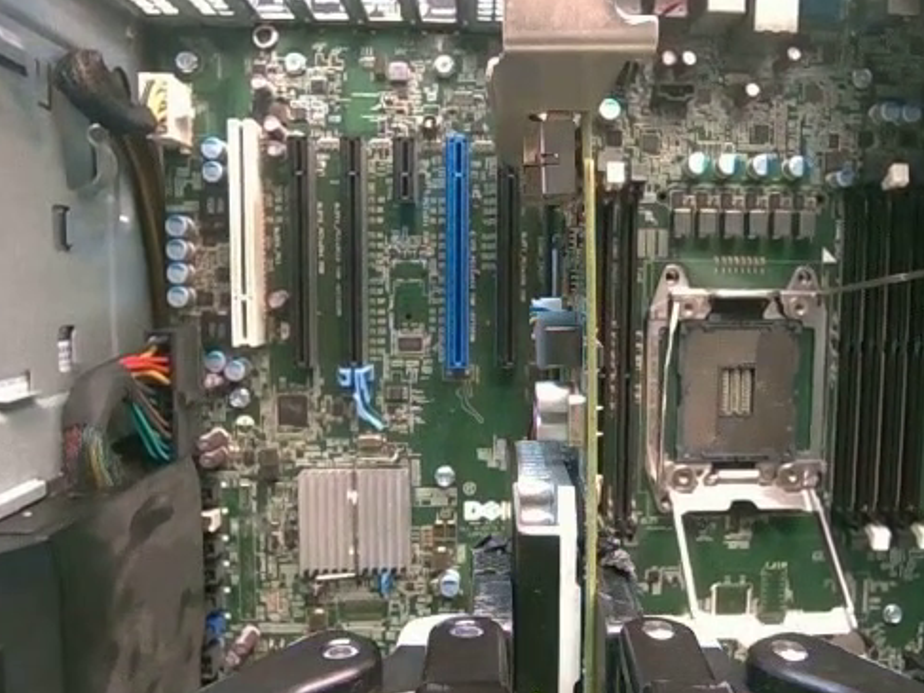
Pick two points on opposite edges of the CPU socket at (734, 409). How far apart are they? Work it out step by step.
Actual size ≈ 8.0 cm
Edge pixels: (733, 480), (736, 288)
Apparent size = √((736 - 733)² + (480 - 288)²) = 192 px
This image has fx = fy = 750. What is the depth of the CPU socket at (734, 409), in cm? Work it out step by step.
Depth = focal length · actual size / apparent size = 750 · 8.0 / 192 = 31.2 cm
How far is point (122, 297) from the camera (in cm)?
27.4
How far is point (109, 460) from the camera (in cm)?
23.4
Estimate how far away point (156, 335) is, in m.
0.275
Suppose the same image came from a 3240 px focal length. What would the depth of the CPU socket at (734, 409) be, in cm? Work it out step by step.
Depth = focal length · actual size / apparent size = 3240 · 8.0 / 192 = 135.0 cm
